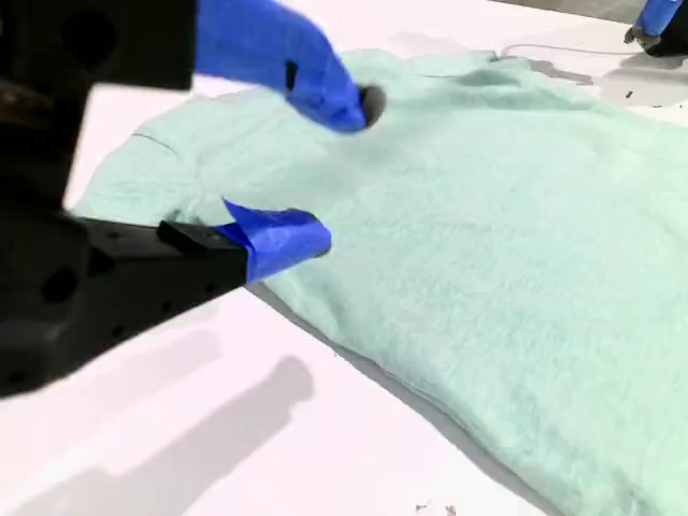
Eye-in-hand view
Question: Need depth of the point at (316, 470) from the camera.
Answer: Around 99 mm

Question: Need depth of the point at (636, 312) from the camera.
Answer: Around 122 mm

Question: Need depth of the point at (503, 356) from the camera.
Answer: Around 110 mm

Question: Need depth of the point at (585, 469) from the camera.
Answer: Around 94 mm

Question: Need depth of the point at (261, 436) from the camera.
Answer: Around 105 mm

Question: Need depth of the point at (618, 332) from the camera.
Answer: Around 118 mm

